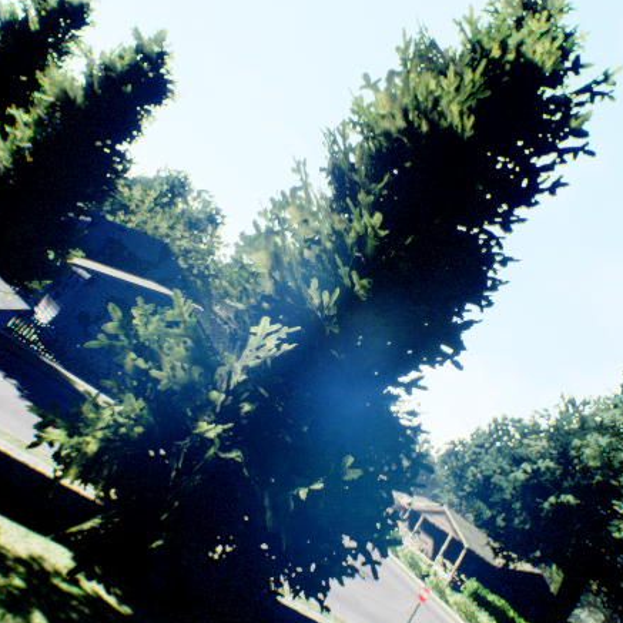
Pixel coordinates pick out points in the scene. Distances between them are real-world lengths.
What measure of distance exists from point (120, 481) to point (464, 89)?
30.2 ft

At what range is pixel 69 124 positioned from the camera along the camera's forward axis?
22.3 metres

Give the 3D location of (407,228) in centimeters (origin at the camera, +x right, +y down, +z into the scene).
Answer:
(213, -182, 1007)

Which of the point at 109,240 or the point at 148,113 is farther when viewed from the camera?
the point at 109,240

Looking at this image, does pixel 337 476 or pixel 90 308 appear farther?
pixel 90 308

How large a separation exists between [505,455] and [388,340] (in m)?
32.3

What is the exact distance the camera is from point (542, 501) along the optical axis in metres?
28.5

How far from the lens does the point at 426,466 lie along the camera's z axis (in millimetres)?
9213

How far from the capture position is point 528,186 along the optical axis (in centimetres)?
976

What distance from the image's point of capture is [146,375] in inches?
341

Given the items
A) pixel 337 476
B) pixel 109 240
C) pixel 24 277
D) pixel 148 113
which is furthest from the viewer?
pixel 109 240

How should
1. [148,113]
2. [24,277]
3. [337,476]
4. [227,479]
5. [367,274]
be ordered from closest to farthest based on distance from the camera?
[337,476] → [227,479] → [367,274] → [24,277] → [148,113]

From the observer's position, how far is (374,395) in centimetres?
776

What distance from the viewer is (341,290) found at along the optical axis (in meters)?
8.36

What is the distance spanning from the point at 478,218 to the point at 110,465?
826 centimetres

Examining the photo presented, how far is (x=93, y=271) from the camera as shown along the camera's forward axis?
1014 inches

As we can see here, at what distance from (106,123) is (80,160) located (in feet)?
11.7

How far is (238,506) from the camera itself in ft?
22.9

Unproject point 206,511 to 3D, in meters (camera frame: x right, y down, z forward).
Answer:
(-1.75, 3.34, 7.58)

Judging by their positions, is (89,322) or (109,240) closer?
(89,322)

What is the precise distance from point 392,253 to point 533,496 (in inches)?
1154

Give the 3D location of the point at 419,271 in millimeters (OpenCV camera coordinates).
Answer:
(2221, -804, 9222)

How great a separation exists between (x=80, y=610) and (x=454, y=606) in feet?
109
